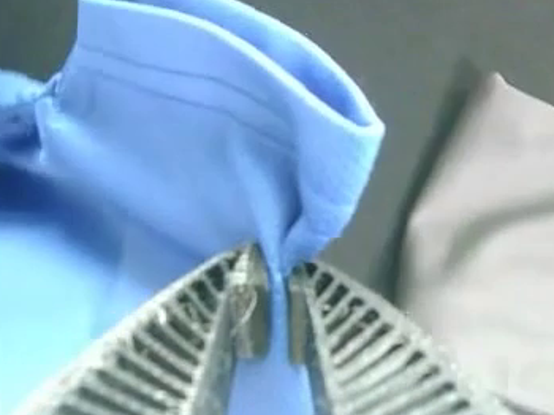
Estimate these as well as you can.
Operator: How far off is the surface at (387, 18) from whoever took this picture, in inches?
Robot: 15.5 in, roughly.
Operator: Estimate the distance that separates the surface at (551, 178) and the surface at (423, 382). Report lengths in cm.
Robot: Around 29.1 cm.
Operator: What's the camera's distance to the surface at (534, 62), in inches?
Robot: I'd say 15.7 in.
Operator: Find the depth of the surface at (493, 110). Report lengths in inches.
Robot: Estimated at 14.3 in.
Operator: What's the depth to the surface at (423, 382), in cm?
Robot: I'd say 9.6 cm.
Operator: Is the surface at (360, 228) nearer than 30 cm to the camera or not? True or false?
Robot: false
